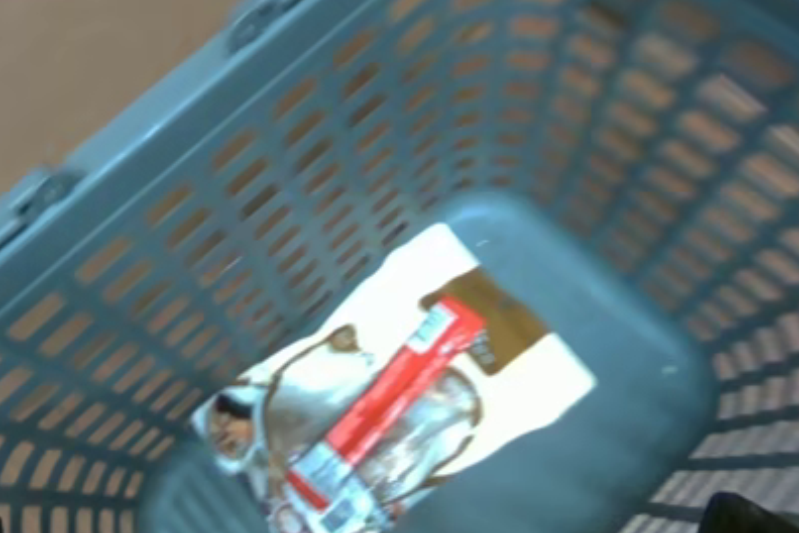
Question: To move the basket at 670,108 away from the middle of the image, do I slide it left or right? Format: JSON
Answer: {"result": "right"}

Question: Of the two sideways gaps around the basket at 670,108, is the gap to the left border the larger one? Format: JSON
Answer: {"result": "yes"}

